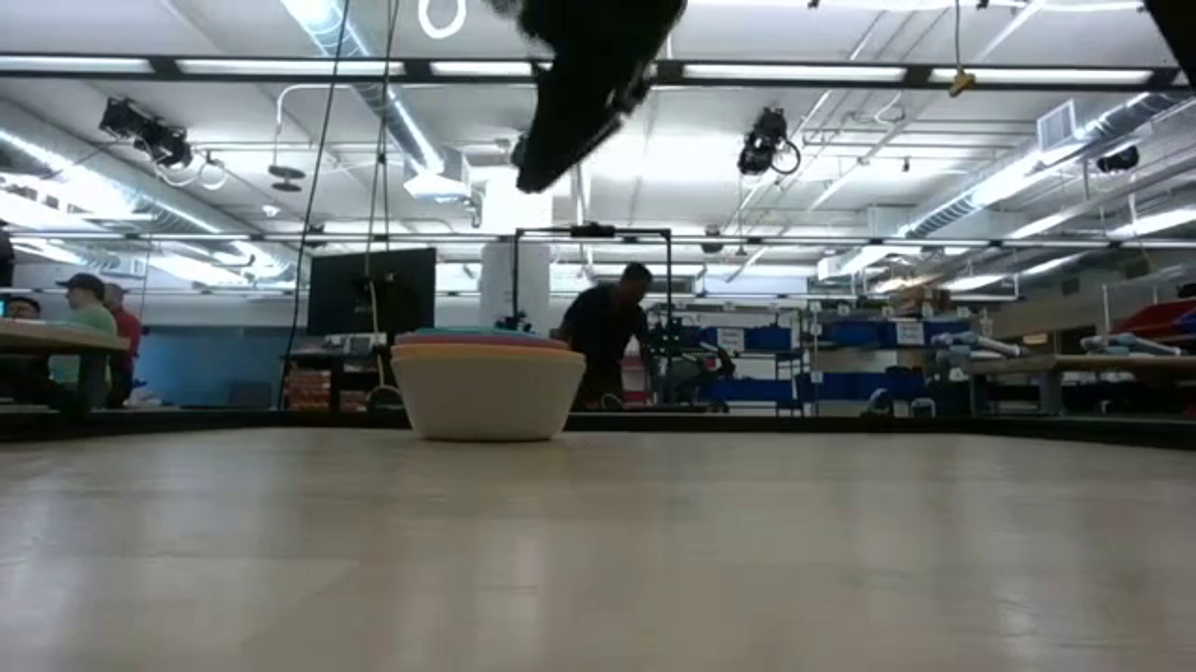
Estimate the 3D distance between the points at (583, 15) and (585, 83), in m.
0.049
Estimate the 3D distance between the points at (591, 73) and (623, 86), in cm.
1.7
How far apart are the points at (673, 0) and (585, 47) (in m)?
0.089
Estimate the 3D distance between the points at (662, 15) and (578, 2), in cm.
8.2
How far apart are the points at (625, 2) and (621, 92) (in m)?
0.081
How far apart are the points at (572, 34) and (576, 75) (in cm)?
4.5
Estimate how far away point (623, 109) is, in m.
0.468
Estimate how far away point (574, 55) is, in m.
0.294
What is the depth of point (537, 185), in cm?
38.3
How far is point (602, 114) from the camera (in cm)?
35.1
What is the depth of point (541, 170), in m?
0.377
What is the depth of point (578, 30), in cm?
29.1
